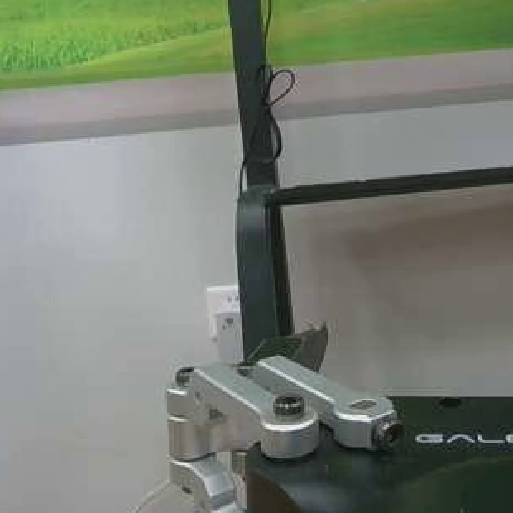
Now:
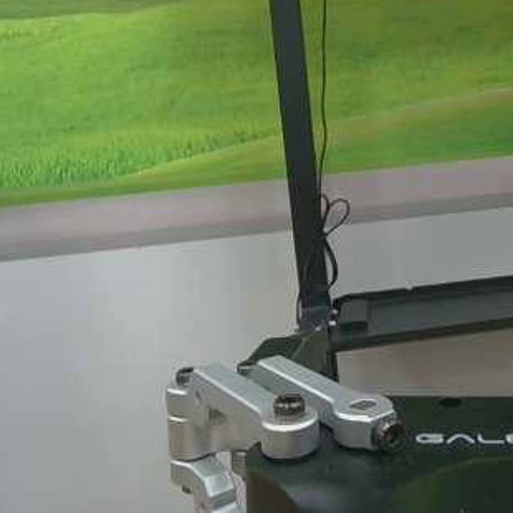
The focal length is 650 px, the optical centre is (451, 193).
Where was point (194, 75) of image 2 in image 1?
out of view
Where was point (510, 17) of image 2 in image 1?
out of view
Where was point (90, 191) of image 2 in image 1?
[38, 80]
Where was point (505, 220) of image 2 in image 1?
[462, 117]
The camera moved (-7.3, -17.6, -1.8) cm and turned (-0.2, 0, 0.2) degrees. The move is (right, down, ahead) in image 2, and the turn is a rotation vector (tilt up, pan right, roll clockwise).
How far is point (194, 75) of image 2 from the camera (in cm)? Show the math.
Match in image 1: out of view, so can't triangulate
Depth by eye: about 102.9 cm
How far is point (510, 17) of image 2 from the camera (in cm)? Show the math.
Match in image 1: out of view, so can't triangulate
Depth by eye: about 107.5 cm
